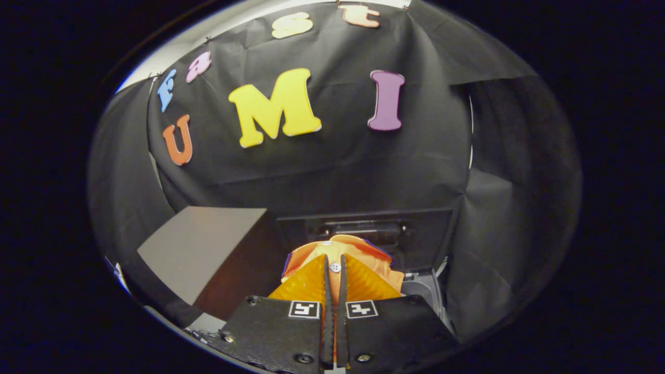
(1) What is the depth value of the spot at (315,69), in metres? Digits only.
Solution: 0.450
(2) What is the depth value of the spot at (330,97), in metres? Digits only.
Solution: 0.519
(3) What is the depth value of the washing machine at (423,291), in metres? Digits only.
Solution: 0.284
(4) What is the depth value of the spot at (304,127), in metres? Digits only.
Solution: 0.579
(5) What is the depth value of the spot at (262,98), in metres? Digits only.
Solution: 0.499
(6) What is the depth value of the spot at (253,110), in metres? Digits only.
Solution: 0.523
